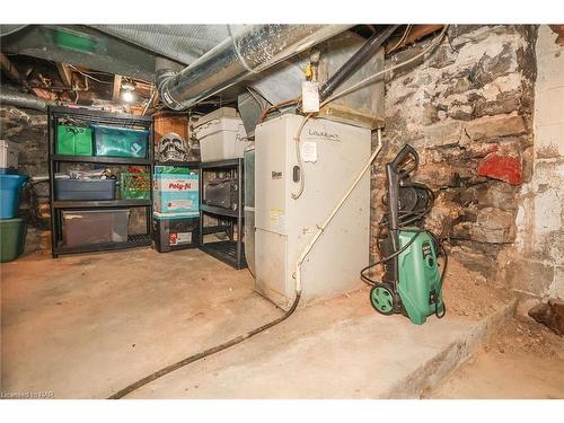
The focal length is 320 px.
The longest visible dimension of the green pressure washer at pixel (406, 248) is 3.1 feet.
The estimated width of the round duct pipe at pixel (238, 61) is 0.7 feet.
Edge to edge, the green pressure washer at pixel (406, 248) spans 1.1 feet.
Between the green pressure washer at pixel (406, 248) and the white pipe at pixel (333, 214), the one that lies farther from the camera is the white pipe.
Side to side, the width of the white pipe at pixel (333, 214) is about 0.1 feet.
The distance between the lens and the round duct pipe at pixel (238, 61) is 5.4 feet.
